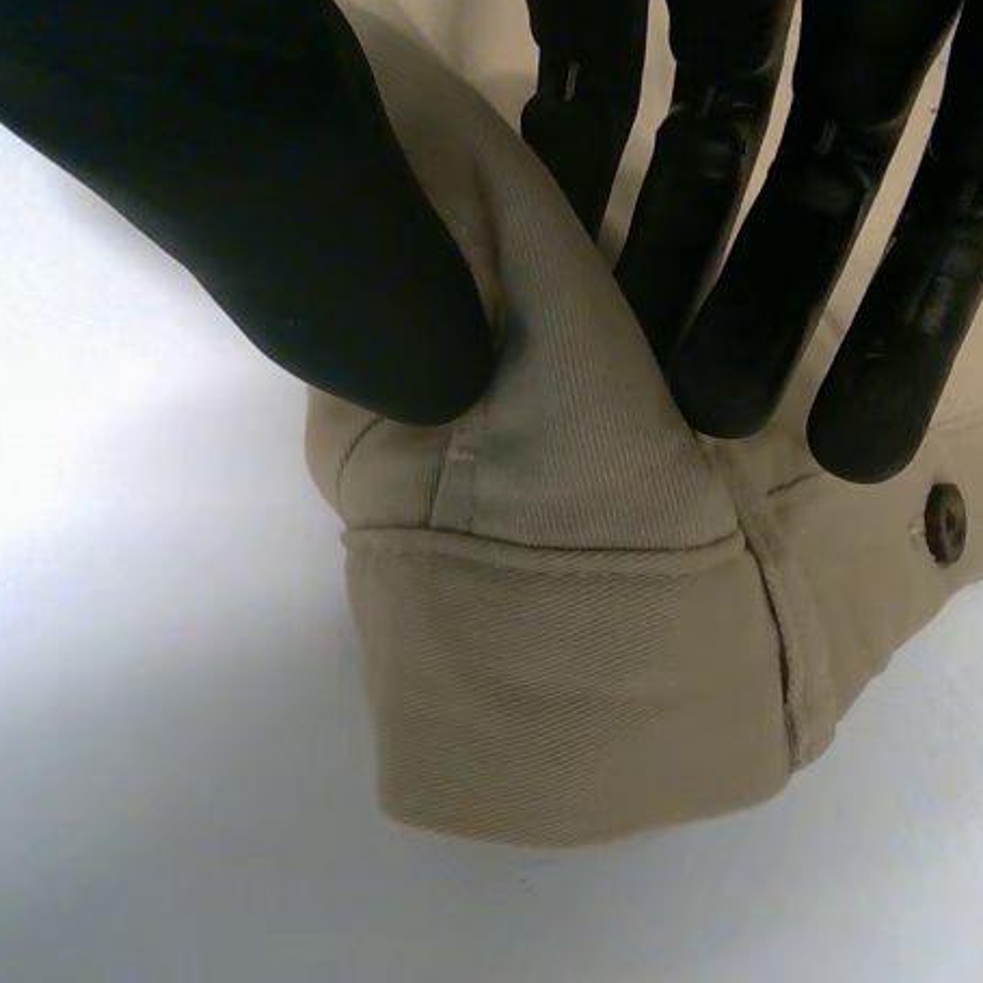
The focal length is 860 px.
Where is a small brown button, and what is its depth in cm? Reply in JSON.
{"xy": [945, 521], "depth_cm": 20.5}
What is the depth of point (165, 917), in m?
0.13
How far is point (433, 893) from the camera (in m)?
0.14
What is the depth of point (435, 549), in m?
0.11
